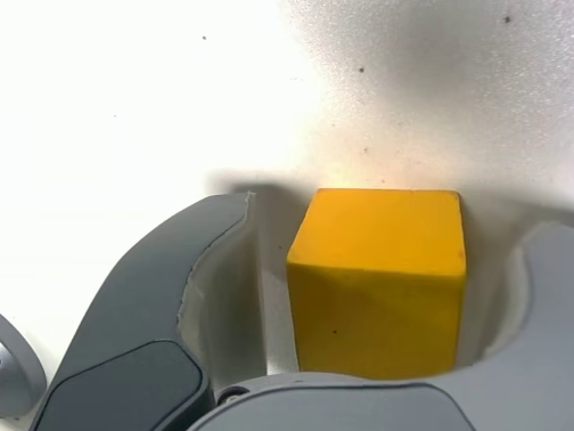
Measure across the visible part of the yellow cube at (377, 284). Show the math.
Actual size ≈ 4.0 cm
Edge pixels: (289, 282), (465, 286)
Size in the image = sqrt((465 - 289)^2 + (286 - 282)^2) = 176 px
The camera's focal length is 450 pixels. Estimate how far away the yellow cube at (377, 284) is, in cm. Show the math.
Distance = focal length * actual size / size in the image = 450 * 4.0 / 176 = 10.2 cm
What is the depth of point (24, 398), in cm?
25.8
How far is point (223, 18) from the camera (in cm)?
12.0
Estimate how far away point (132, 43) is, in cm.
13.2
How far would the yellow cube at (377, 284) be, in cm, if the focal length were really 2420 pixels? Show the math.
Distance = focal length * actual size / size in the image = 2420 * 4.0 / 176 = 55.0 cm
